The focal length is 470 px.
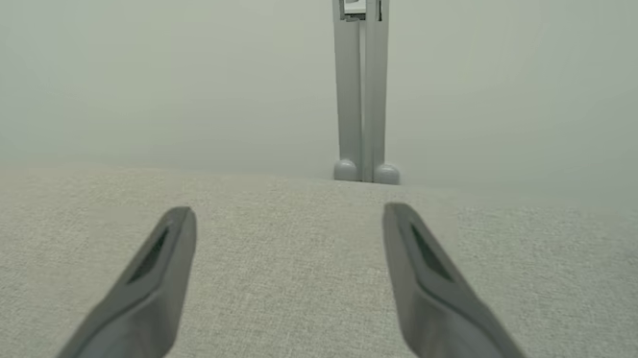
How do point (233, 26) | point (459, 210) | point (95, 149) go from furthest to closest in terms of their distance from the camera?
point (95, 149), point (233, 26), point (459, 210)

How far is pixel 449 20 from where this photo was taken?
25.55 inches

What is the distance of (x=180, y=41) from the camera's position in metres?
0.770

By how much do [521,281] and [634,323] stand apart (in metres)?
0.068

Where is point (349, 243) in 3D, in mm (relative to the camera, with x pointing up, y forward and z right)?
(-52, 388, 24)

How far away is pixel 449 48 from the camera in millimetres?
667

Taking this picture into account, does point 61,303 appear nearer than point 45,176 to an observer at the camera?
Yes

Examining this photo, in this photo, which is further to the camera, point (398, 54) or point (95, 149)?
point (95, 149)

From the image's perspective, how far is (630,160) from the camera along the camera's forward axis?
679 mm

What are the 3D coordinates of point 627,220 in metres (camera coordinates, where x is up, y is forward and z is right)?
(-0.034, 0.412, 0.253)

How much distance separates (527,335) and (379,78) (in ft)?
1.580

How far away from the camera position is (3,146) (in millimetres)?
1006

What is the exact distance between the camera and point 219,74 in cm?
78.2

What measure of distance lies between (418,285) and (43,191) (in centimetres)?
52.9

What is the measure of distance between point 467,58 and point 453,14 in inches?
2.44

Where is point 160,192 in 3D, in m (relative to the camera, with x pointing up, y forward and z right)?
(-0.014, 0.483, -0.165)

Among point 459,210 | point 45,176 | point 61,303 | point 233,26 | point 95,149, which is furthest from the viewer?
point 95,149

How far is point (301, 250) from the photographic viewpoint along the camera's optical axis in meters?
0.380

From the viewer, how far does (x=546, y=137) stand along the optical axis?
69.2cm

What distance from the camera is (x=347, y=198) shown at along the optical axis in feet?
1.506

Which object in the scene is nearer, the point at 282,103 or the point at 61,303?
the point at 61,303

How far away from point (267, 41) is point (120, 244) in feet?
1.446

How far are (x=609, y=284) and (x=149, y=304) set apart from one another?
1.149 feet
